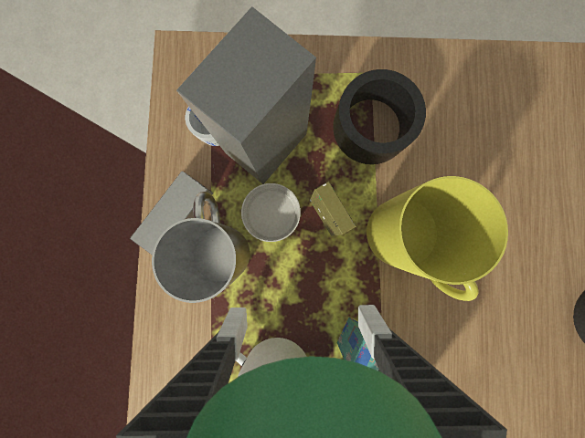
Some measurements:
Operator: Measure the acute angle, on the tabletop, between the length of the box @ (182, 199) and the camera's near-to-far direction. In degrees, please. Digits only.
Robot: 38
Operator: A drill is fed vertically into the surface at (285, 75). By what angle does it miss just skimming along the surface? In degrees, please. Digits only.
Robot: 90
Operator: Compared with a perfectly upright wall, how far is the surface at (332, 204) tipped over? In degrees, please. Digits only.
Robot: 89
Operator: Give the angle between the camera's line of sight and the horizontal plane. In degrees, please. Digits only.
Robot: 86
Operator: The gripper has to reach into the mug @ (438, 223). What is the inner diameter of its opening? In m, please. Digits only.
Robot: 0.091
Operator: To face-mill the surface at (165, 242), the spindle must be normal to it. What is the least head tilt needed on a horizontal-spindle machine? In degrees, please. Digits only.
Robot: 1
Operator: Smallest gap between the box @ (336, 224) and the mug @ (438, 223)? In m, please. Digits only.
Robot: 0.029
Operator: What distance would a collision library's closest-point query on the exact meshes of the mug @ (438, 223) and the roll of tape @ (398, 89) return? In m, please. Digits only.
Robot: 0.049
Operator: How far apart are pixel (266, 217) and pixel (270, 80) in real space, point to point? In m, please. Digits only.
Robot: 0.181
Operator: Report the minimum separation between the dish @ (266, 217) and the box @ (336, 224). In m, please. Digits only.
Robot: 0.016
